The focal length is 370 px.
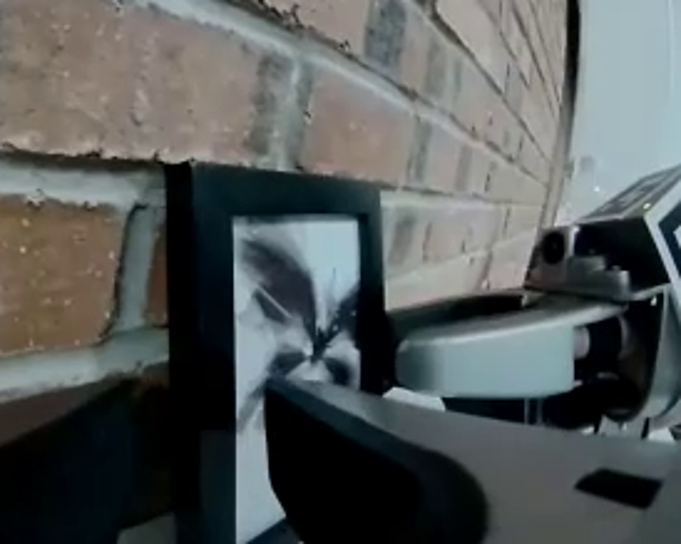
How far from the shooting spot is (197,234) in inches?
4.14

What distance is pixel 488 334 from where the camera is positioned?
15.8 centimetres

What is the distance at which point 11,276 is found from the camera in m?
0.073

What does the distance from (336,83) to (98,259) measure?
125mm

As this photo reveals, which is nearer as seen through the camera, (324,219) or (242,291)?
(242,291)

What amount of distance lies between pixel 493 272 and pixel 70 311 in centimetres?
64.2

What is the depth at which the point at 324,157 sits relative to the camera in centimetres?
16.6

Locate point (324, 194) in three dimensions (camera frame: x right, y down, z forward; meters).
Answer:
(-0.006, -0.030, 0.149)

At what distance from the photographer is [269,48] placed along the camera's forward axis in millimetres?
118

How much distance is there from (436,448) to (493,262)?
593 millimetres

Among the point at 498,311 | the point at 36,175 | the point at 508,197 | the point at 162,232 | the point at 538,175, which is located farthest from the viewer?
the point at 538,175

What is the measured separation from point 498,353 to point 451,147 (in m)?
0.197

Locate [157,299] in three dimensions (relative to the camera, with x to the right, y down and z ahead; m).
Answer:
(-0.059, 0.011, 0.116)

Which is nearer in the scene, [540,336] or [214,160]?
[214,160]

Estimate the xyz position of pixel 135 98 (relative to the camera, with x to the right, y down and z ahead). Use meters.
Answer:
(-0.054, -0.047, 0.084)

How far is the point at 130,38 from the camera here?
0.248 ft

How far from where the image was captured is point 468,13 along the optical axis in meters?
0.274

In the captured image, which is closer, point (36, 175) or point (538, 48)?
point (36, 175)

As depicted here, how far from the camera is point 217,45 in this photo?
0.100 m

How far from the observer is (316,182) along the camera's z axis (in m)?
0.145

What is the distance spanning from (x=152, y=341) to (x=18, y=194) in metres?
0.070

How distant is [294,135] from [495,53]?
1.090 ft

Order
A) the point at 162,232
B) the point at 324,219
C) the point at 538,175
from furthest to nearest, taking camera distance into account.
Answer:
the point at 538,175 > the point at 324,219 > the point at 162,232
